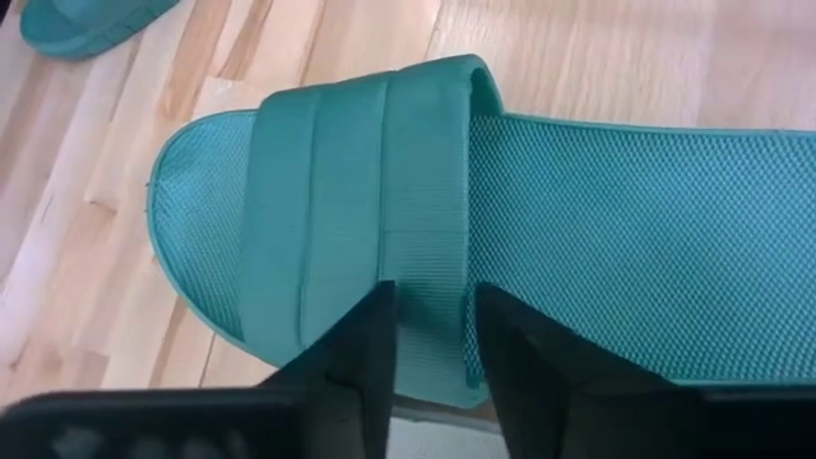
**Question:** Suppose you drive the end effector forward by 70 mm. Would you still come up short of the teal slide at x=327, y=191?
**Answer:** No

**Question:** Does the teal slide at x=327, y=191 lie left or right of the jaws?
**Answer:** left

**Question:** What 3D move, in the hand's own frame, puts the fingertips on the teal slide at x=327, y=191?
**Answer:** 35 mm to the left, 21 mm up, 28 mm forward

